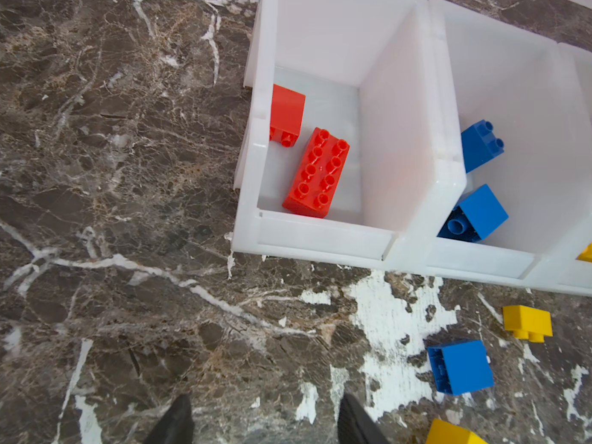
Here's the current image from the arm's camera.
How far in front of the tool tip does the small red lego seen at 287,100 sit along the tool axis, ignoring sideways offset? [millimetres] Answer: 196 millimetres.
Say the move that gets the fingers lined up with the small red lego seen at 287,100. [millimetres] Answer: 22 millimetres to the right, 82 millimetres up.
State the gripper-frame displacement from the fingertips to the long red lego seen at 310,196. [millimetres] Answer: 37 millimetres to the right, 22 millimetres up, 145 millimetres forward.
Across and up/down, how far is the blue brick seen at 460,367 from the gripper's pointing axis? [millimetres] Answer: 148 millimetres to the right, 83 millimetres down.
